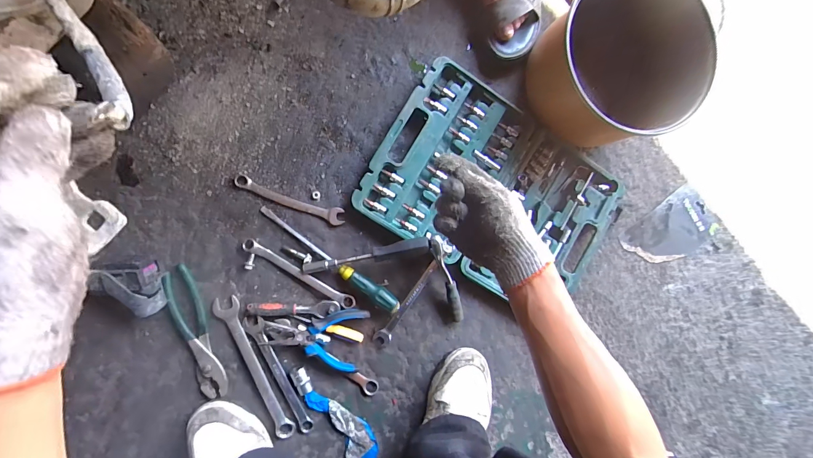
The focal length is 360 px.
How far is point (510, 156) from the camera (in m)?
0.557
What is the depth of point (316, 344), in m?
0.515
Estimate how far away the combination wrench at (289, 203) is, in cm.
53.2
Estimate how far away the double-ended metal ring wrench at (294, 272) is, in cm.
53.7
